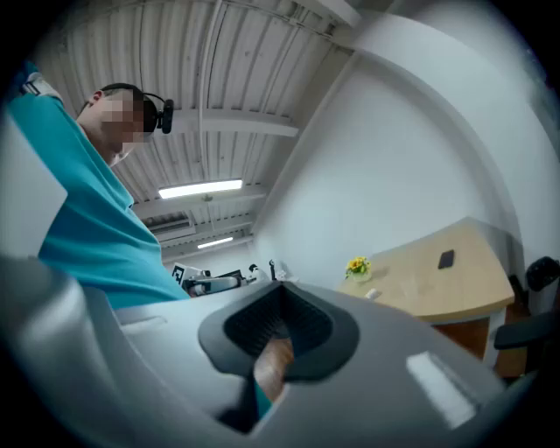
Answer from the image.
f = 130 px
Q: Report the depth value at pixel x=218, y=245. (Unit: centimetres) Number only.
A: 477
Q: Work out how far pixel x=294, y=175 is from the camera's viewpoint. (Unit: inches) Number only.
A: 91
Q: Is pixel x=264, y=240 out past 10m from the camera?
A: No
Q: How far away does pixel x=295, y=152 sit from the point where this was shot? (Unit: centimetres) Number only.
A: 203
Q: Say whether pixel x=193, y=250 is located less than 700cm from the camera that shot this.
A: Yes
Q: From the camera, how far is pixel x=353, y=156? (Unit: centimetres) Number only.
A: 130
